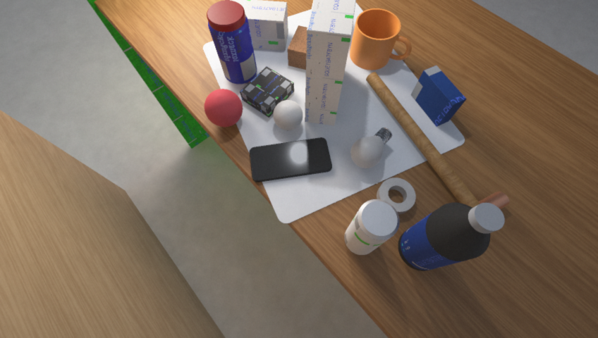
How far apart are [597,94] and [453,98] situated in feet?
1.19

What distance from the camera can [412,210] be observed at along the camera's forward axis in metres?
0.52

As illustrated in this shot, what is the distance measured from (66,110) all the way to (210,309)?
4.157 ft

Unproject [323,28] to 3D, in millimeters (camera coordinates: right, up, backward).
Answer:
(32, 186, -393)

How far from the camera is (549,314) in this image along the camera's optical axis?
1.469 ft

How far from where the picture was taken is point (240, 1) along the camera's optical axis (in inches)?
24.58

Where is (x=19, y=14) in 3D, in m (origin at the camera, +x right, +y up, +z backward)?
(-1.726, 0.956, -1.830)

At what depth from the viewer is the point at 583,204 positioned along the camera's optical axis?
1.702 ft

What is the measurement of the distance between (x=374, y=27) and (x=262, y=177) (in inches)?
16.20

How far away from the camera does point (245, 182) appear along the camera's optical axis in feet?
4.47

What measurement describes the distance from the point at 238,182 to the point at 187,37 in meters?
0.77

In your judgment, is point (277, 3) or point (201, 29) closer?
point (277, 3)

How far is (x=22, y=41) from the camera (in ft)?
5.69

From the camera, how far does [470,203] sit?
49.4cm

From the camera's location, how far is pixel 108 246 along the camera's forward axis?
30.72 inches

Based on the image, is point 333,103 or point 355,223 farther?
point 333,103

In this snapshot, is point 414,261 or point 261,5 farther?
point 261,5
